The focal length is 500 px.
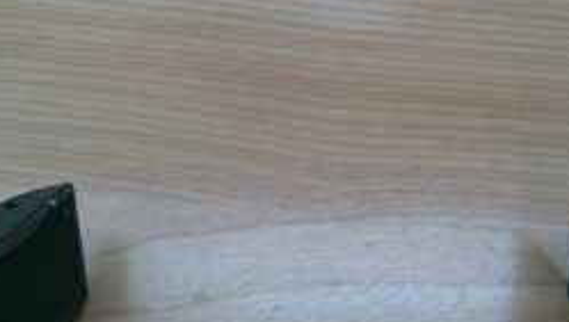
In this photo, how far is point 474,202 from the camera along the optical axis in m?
0.108

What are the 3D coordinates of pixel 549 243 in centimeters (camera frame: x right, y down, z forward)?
(5.6, 1.7, 10.4)

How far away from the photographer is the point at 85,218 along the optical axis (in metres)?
0.104

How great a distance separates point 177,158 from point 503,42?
0.087 m

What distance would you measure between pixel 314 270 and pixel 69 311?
4.6 cm

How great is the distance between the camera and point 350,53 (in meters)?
0.125

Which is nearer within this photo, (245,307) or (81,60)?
(245,307)

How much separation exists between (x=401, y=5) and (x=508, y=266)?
0.071 m

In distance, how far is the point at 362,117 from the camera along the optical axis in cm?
11.6

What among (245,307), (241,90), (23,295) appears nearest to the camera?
(23,295)

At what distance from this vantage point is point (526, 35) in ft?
0.421

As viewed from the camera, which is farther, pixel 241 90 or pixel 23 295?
pixel 241 90

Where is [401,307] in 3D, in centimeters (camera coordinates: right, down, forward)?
(2.3, 2.9, 9.7)

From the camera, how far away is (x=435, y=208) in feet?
0.350

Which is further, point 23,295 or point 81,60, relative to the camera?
point 81,60

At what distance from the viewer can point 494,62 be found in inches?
4.89

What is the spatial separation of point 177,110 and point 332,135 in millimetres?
37

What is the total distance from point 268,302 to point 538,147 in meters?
0.071

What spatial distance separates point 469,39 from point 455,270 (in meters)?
0.061

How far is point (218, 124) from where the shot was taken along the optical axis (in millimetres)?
115

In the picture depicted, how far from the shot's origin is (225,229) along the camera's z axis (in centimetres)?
10.4

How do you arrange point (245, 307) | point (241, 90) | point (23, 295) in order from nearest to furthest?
point (23, 295)
point (245, 307)
point (241, 90)

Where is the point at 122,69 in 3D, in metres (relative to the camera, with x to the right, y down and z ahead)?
(-0.039, -0.022, 0.121)
